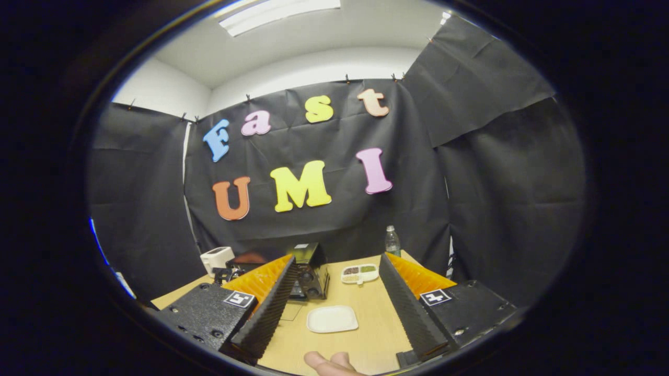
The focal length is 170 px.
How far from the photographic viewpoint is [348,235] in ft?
3.184

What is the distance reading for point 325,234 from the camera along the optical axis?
975 mm

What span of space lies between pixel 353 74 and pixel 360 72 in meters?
0.073

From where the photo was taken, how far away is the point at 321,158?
40.88 inches

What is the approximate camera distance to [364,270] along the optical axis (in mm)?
675

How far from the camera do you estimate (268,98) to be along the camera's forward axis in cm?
104.5

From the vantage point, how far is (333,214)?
3.236 ft

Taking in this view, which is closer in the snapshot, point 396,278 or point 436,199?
point 396,278

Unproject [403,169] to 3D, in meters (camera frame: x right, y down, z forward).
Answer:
(0.427, -0.161, 0.992)

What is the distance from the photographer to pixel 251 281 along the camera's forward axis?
0.092 m

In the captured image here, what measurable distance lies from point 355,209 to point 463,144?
0.765 meters

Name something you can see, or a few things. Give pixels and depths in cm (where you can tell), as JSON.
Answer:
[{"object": "oven", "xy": [309, 271], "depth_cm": 47.7}, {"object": "plate", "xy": [332, 318]}, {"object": "small divided dish", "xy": [359, 273], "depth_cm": 66.1}]

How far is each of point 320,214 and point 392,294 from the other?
0.908 meters

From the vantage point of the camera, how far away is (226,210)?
995 millimetres

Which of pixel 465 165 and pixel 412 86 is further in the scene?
pixel 412 86

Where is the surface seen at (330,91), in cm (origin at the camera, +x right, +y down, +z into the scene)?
(-4.5, -86.1, 105.2)

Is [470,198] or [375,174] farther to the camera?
[375,174]

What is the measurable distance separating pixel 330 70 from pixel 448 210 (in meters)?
1.588
